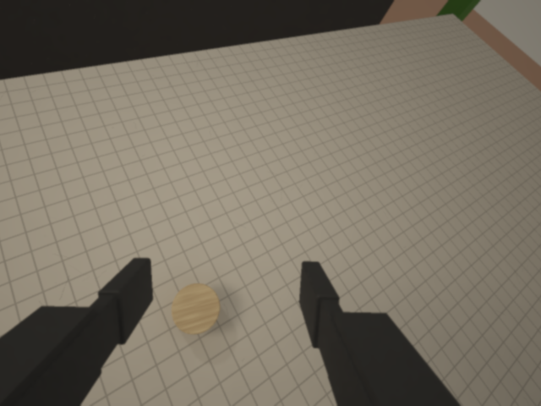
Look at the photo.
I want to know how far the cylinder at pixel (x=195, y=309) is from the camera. About 0.221 metres.
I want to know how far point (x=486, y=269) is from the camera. About 0.371 metres.
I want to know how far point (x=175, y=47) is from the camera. About 0.566 metres.
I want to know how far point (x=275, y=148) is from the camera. About 0.359 metres.
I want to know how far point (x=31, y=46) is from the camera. About 0.418 metres.
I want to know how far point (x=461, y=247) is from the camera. About 0.376 metres.
